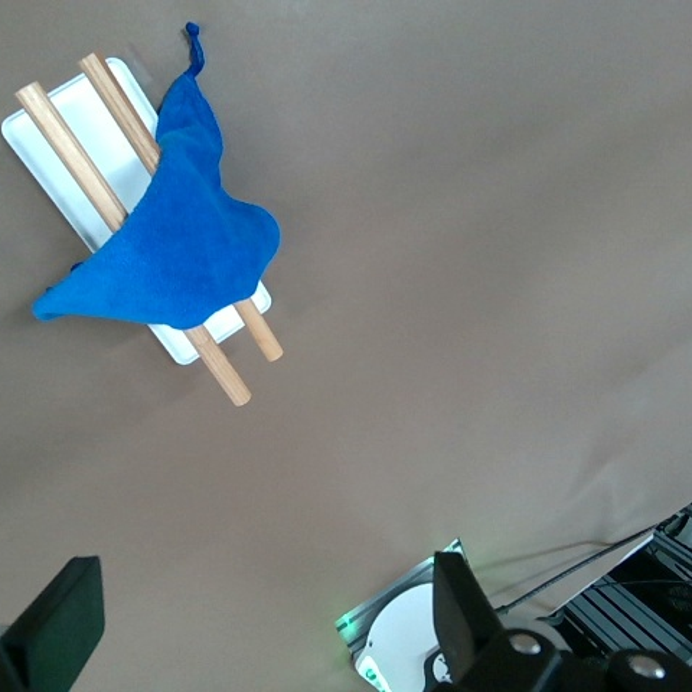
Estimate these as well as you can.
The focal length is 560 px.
On the wrist cam picture, the bright blue towel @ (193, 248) is away from where the fingers aim, vertically, by 0.112 m up.
The approach-axis offset between the TCP and the bright blue towel is 0.209 m.
The TCP must translate sideways to align with the bright blue towel, by 0.063 m left.
